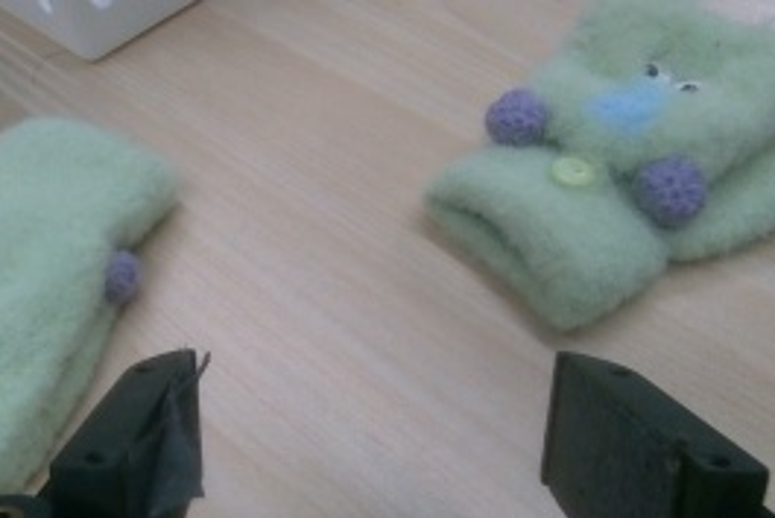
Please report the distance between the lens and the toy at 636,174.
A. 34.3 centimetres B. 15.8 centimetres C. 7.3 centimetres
B. 15.8 centimetres

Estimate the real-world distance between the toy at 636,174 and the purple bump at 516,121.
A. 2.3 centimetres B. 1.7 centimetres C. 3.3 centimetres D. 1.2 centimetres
C. 3.3 centimetres

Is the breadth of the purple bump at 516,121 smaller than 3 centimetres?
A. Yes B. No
A. Yes

